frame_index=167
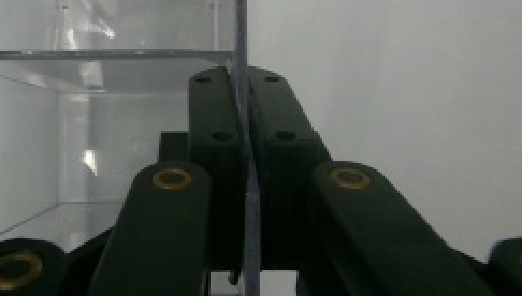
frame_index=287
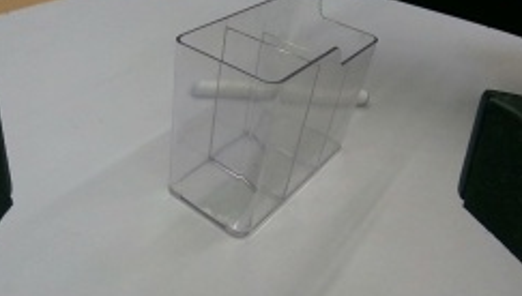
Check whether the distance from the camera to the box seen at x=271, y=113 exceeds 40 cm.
no

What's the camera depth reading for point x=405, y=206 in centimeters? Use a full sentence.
From where the picture was taken, point x=405, y=206 is about 31.2 cm away.

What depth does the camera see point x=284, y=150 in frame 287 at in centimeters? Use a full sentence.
Point x=284, y=150 in frame 287 sits 25.4 cm from the camera.

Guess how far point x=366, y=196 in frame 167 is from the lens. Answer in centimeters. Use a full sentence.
The z-distance from the camera to point x=366, y=196 in frame 167 is 7.7 cm.

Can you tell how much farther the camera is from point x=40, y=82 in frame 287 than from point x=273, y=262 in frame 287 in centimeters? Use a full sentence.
Relative to the camera, point x=40, y=82 in frame 287 is deeper than point x=273, y=262 in frame 287 by 10.4 cm.

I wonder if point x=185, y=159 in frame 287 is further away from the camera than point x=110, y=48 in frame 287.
no

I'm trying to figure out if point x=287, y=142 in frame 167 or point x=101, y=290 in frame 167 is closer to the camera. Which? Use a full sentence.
Depth-wise, of point x=287, y=142 in frame 167 and point x=101, y=290 in frame 167, the nearer is point x=101, y=290 in frame 167.

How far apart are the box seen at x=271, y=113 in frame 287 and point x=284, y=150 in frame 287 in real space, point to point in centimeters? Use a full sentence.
The Euclidean distance from the box seen at x=271, y=113 in frame 287 to point x=284, y=150 in frame 287 measures 4.1 cm.

